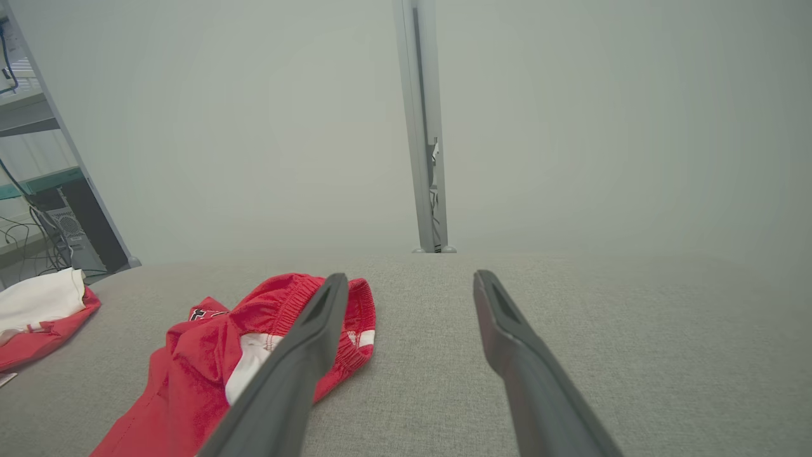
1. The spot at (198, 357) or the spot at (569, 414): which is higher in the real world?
The spot at (569, 414) is higher.
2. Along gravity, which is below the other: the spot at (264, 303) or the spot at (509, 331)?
The spot at (264, 303) is lower.
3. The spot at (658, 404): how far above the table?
It's 0mm up.
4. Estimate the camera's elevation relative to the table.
It's 201mm up.
